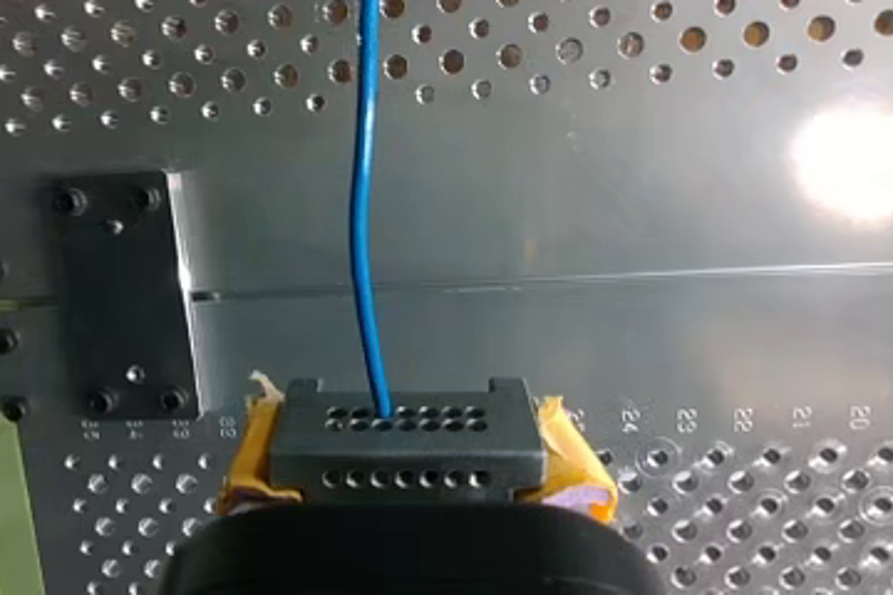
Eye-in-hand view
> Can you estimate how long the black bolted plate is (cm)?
9.8 centimetres.
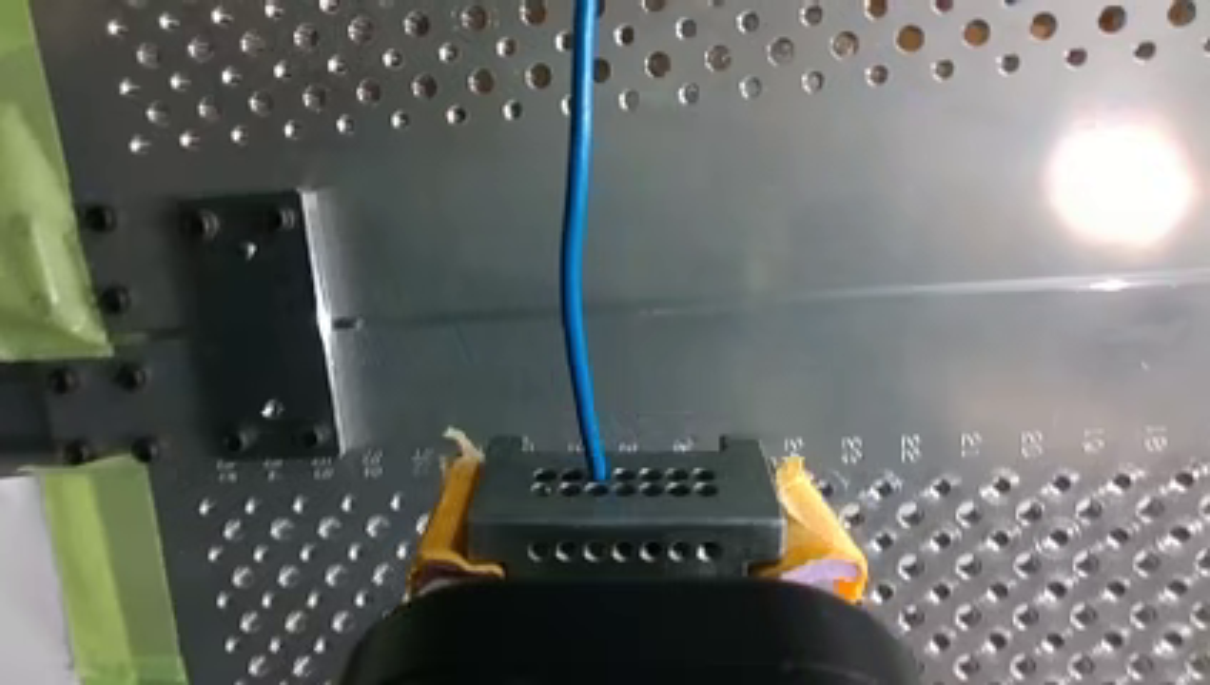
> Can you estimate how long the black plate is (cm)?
9.7 centimetres.
